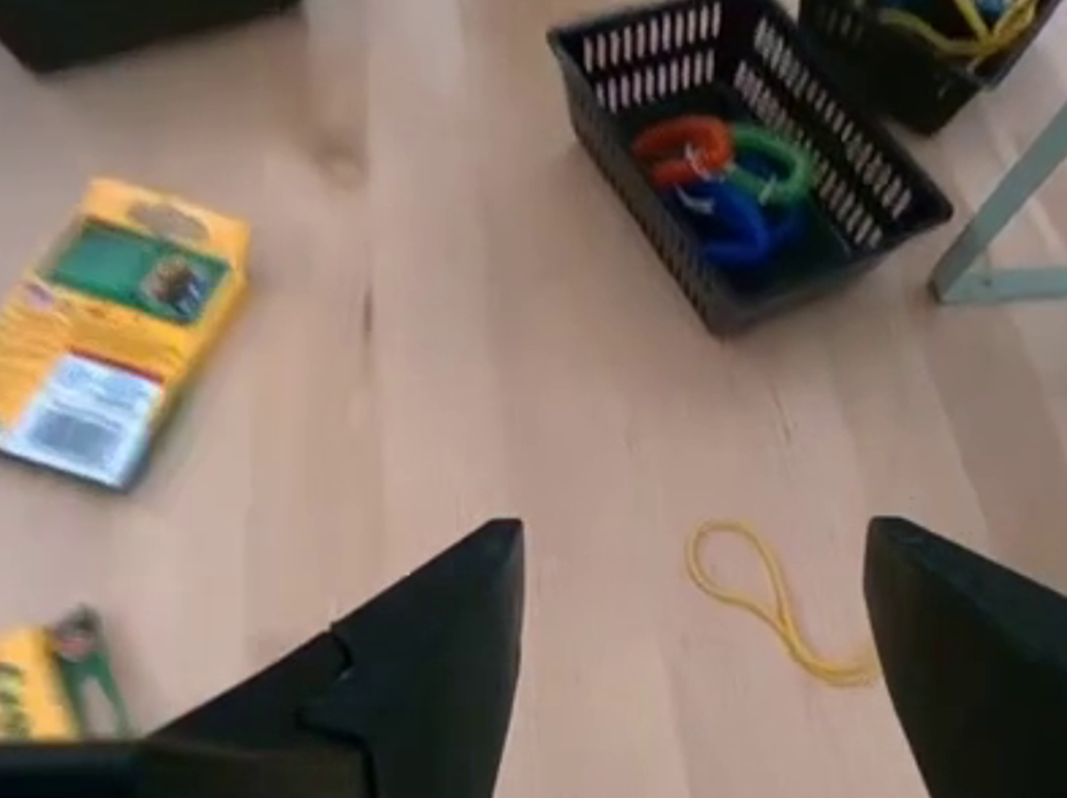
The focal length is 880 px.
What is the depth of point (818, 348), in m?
0.384
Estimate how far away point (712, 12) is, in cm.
41.0
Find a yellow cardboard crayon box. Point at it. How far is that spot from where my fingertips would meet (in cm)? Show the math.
Where the fingertips would meet: at (708, 556), depth ≈ 10.9 cm
Yellow cardboard crayon box: at (63, 394), depth ≈ 31.2 cm
Forward = object depth - fingertip depth = 31.2 - 10.9 = 20.3 cm
Right of the fingertips ≈ -21.0 cm
Down from the fingertips ≈ -2.2 cm
Straight-line distance = √(forward² + right² + down²) = √(20.3² + (-21.0)² + (-2.2)²) = 29.3 cm
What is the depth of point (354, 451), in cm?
33.1
